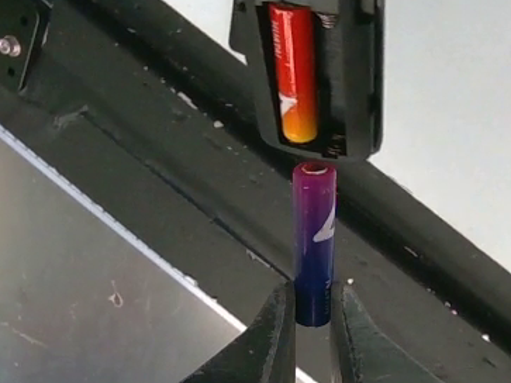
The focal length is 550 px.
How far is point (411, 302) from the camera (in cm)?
34.7
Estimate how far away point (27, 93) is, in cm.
38.8
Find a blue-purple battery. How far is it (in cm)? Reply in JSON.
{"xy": [313, 238], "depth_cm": 13.4}
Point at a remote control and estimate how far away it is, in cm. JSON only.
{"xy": [355, 41], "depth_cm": 13.3}
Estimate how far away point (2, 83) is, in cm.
39.0
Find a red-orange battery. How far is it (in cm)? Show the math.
Position in the image: (297, 76)
Edges: (276, 75), (315, 70)
Apparent span = √((315 − 276)² + (75 − 70)²) = 39 px
True span ≈ 1.1 cm
Distance = focal length × true span ÷ apparent span = 550 × 1.1 ÷ 39 = 15.5 cm
